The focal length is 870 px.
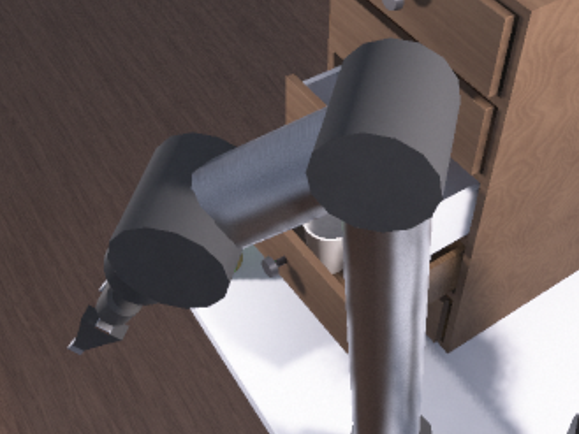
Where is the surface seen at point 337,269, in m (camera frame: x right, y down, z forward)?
(0.063, 0.069, 1.138)

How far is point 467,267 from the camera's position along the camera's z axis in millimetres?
1065

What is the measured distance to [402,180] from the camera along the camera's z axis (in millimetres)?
585

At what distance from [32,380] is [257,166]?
1.52 meters

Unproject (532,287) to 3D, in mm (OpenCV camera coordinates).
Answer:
(351, 102, 1234)

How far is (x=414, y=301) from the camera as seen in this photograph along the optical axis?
2.383 feet

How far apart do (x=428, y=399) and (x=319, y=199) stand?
2.037 ft

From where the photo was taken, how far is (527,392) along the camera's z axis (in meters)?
1.16

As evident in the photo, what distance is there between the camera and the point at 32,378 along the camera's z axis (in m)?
2.00

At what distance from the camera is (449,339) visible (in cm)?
118.4

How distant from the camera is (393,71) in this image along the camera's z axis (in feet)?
1.98

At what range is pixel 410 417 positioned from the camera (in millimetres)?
870

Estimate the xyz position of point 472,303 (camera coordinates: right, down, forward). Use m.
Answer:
(0.243, 0.115, 1.141)

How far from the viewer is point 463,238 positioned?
104.4cm
